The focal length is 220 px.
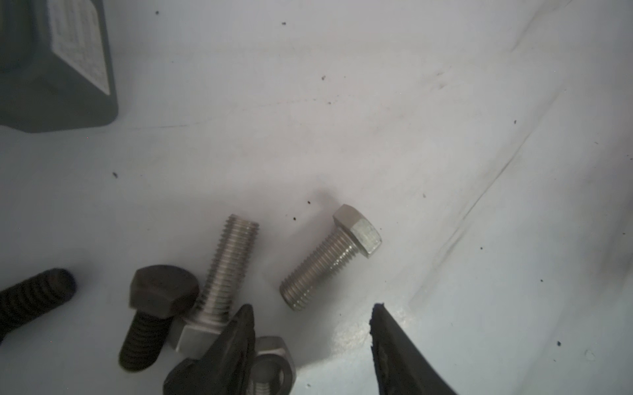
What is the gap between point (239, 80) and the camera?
0.371 feet

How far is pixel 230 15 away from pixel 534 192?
0.217 metres

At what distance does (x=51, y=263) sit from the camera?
90 mm

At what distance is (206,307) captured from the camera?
8.9 centimetres

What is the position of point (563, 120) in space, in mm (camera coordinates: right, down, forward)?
(188, -50, 166)

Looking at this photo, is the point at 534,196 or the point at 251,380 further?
the point at 534,196

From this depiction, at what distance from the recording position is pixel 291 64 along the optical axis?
12.0 centimetres

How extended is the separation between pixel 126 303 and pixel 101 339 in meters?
0.015

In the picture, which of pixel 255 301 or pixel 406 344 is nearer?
pixel 406 344

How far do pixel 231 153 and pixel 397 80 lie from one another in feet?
0.345

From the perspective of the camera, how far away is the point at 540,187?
6.08 inches

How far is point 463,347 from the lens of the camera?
129 millimetres

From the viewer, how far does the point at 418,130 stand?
13.5cm

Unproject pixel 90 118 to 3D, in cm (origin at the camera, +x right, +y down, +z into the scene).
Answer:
(-8.7, -2.7, 8.6)

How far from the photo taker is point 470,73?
0.489ft

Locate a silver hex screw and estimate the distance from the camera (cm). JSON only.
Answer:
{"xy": [330, 256], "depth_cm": 9.9}

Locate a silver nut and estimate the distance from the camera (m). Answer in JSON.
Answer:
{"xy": [270, 362], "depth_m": 0.097}

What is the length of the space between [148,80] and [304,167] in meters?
0.082

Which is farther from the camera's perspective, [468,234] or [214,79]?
[468,234]
